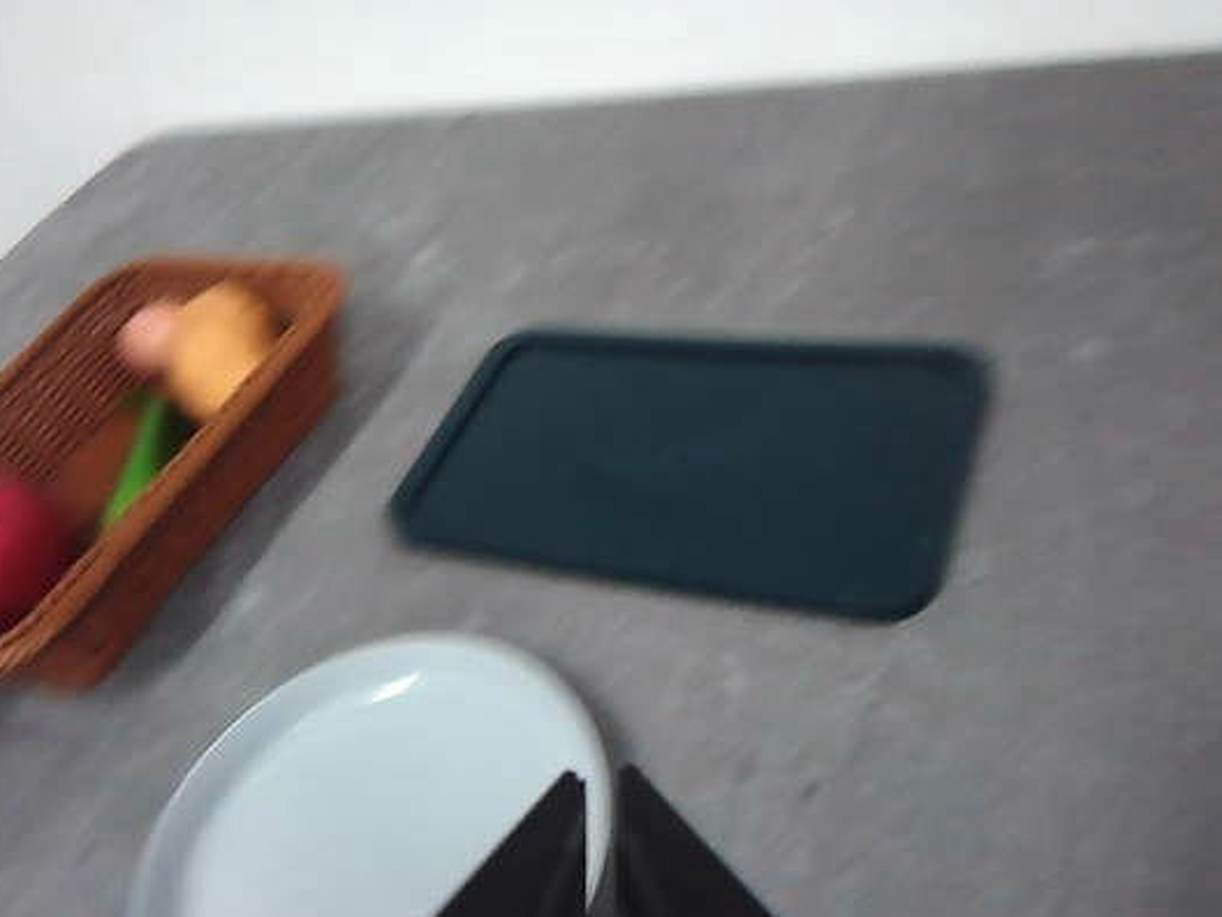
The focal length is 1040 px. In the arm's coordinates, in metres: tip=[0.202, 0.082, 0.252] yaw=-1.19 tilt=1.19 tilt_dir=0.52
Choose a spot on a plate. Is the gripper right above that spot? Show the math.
Plate: pixel (357, 837)
Spot straight below the gripper: below the image
Gap right in the image ≈ -0.165 m
Gap up in the image ≈ 0.144 m
Image right, in the arm's axes = (cos(yaw), sin(yaw)) = (cos(-1.19), sin(-1.19)) = (0.372, -0.928)
Image up, in the arm's axes = (-sin(yaw), cos(yaw)) = (0.928, 0.372)
Move = gap right * image right + gap up * image up = -0.165 * (0.372, -0.928) + 0.144 * (0.928, 0.372) = (0.072, 0.207) m
Target = tip + move = (0.202, 0.082) + (0.072, 0.207) = (0.274, 0.289) m
Length of the move = sqrt(0.072^2 + 0.207^2) = 0.219 m
Lined up (within 0.02 m)? 0.219 >= 0.02, so no
